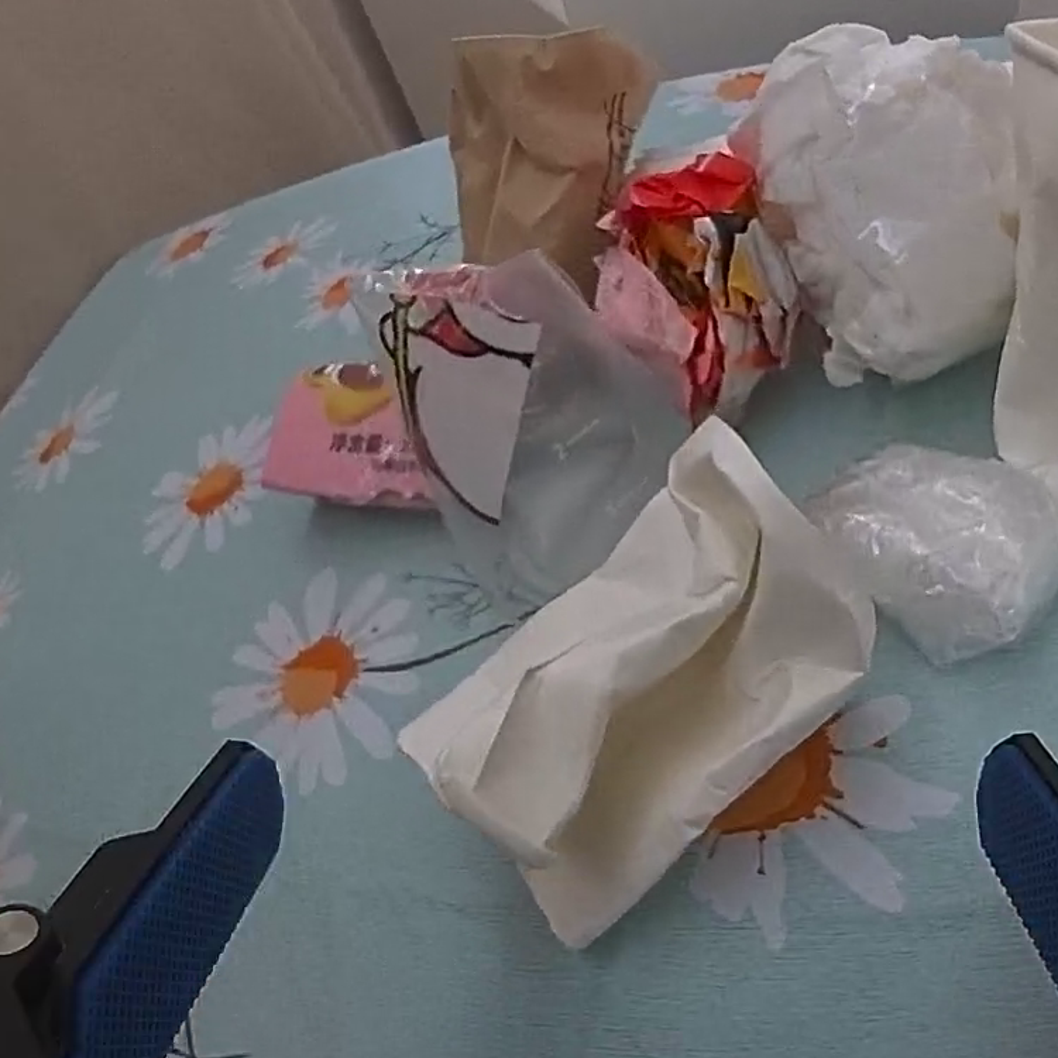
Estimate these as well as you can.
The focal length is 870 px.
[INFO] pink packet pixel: 343,447
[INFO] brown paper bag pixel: 533,144
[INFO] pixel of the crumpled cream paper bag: 653,694
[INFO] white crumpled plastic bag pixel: 900,215
